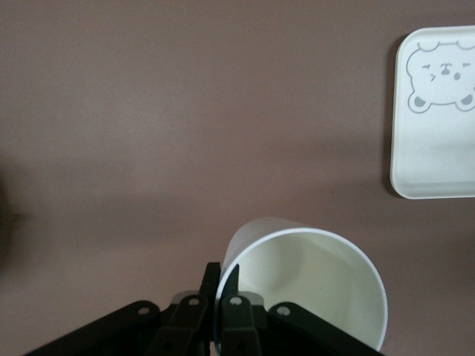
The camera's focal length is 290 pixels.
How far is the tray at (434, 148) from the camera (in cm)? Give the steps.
Physical size ≈ 22.2 cm
Edge pixels: (432, 27), (432, 198)
Apparent size = 198 − 27 = 171 px
Depth = focal length × physical size / apparent size = 290 × 22.2 / 171 = 37.6 cm
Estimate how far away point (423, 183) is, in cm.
39.8
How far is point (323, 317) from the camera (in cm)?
17.5
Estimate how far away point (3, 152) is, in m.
0.41
